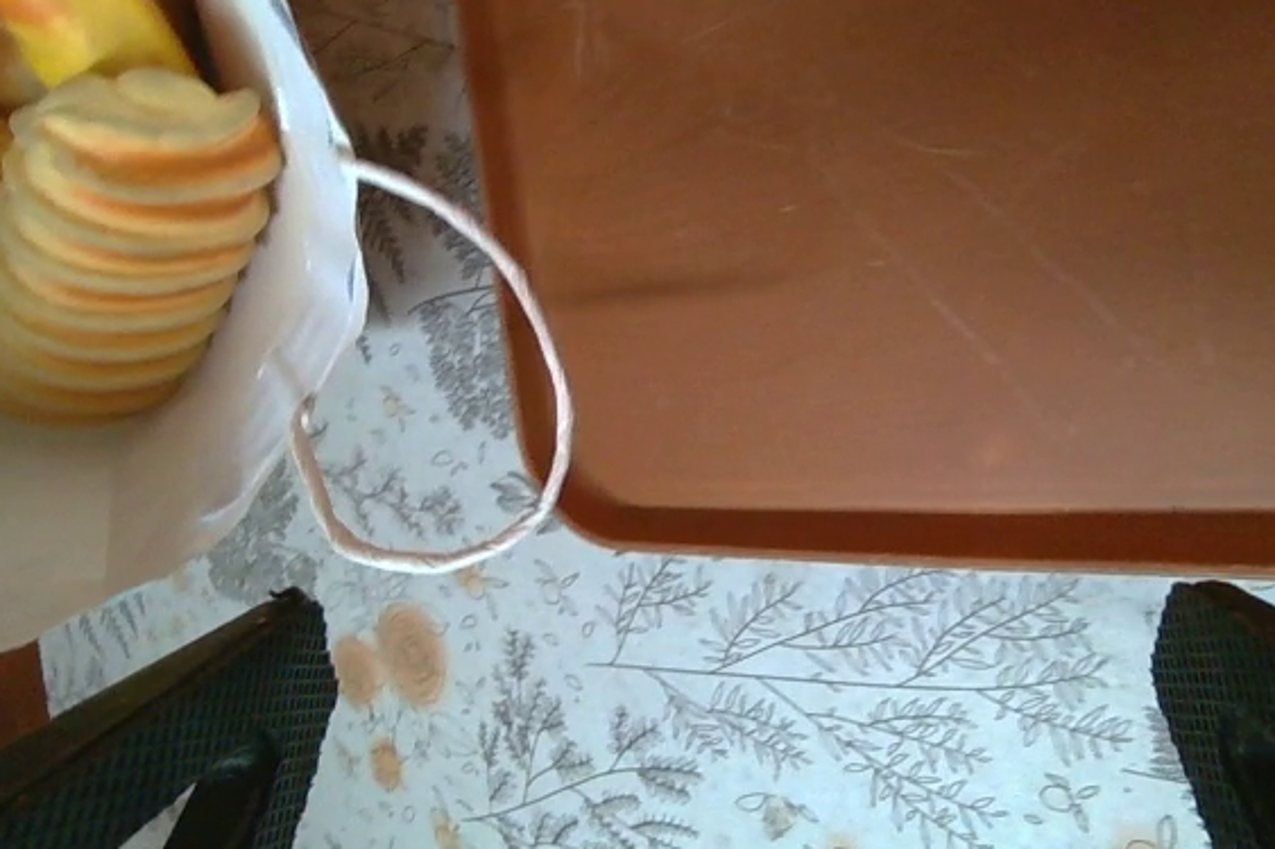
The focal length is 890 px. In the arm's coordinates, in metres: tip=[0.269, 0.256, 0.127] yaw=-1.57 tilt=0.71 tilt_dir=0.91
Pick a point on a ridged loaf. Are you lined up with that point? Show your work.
Ridged loaf: pixel (125, 232)
Where the gripper would land if lowered straight down: (1037, 460)
Error right in the image ~ -0.214 m
Error up in the image ~ 0.055 m
Image right, in the arm's axes = (cos(yaw), sin(yaw)) = (cos(-1.57), sin(-1.57)) = (0.001, -1.000)
Image up, in the arm's axes = (-sin(yaw), cos(yaw)) = (1.000, 0.001)
Move = error right * image right + error up * image up = -0.214 * (0.001, -1.000) + 0.055 * (1.000, 0.001) = (0.055, 0.214) m
Target = tip + move = (0.269, 0.256) + (0.055, 0.214) = (0.324, 0.470) m
Distance to move = sqrt(0.055**2 + 0.214**2) = 0.221 m
Lined up (within 0.02 m)? 0.221 >= 0.02, so no
